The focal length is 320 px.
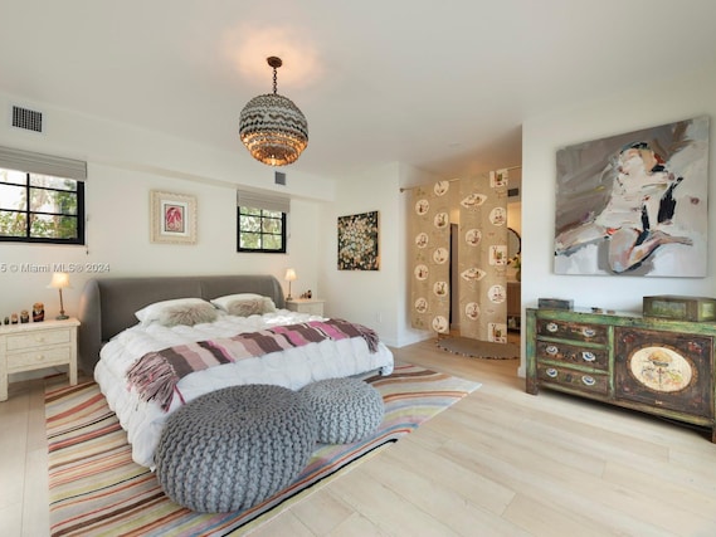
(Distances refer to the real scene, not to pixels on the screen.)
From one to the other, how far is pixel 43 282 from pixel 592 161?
17.2 feet

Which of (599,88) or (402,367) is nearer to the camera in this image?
(599,88)

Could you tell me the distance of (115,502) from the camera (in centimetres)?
150

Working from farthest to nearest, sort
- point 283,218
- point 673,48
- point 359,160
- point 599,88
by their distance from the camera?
1. point 283,218
2. point 359,160
3. point 599,88
4. point 673,48

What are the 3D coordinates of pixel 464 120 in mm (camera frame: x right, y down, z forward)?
(1037, -1447, 3149)

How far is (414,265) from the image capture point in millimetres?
4535

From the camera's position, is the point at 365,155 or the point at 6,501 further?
the point at 365,155

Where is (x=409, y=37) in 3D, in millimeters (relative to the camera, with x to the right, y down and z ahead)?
(316, -1434, 1992)

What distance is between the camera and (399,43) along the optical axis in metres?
2.04

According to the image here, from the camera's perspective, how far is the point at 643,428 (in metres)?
2.26

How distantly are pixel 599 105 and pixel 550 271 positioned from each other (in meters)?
1.48

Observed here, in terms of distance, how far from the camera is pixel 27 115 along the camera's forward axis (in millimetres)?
2684

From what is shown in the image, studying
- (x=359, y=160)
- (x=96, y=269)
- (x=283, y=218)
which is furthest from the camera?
(x=283, y=218)

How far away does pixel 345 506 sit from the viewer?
150 cm

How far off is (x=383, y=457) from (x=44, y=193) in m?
3.96

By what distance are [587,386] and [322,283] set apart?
378 cm

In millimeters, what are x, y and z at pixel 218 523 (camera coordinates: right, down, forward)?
(-613, 1118, 1386)

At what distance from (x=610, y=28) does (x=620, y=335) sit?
2019 mm

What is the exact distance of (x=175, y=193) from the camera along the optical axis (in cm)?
389

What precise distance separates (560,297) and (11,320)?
496 cm

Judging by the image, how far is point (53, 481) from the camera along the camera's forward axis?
5.36 feet

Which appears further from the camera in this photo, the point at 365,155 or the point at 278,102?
the point at 365,155

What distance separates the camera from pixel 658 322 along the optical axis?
2246 millimetres
